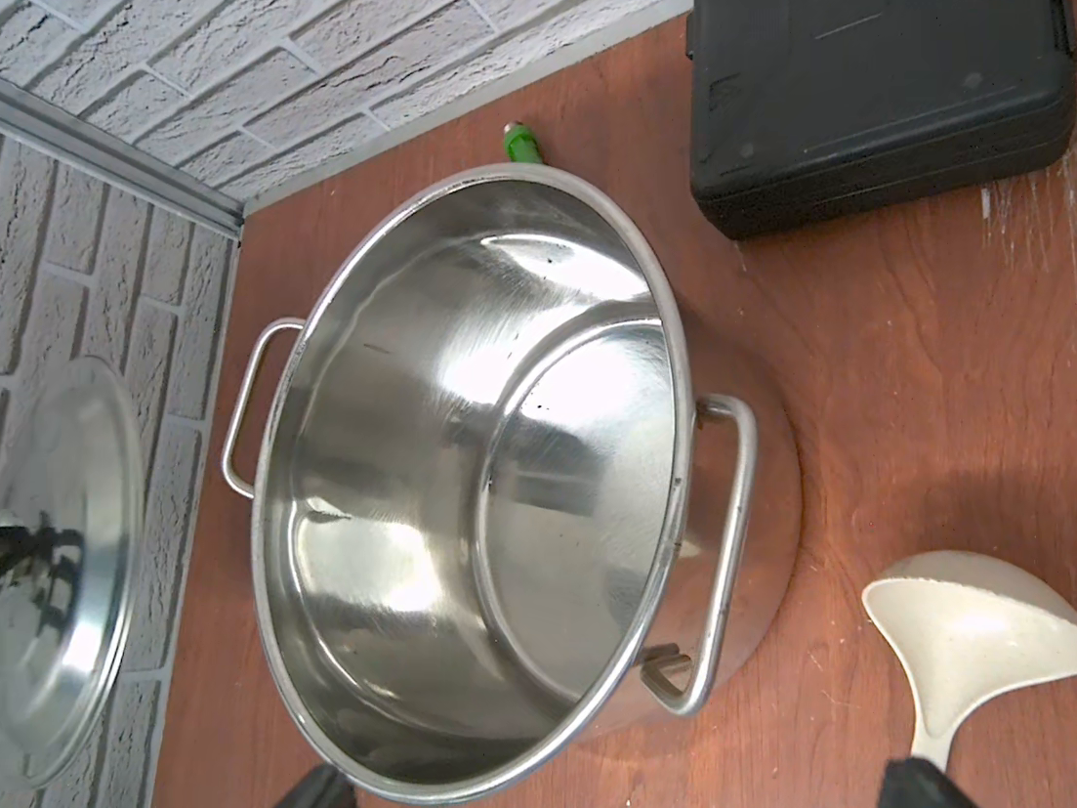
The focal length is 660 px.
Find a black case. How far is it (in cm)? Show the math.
Pixel: (886, 82)
Opposite edges: (688, 46), (1074, 39)
Size in pixels = √((1074 − 688)² + (46 − 39)²) = 386 px
Physical size ≈ 19.7 cm
Distance = focal length × physical size / size in pixels = 660 × 19.7 / 386 = 33.7 cm
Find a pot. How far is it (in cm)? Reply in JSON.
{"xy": [528, 489], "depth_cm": 46.4}
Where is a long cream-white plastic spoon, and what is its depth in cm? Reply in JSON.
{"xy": [983, 636], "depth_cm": 28.3}
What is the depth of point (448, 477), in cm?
46.3
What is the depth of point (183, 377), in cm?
78.1
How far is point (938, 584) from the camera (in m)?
0.275
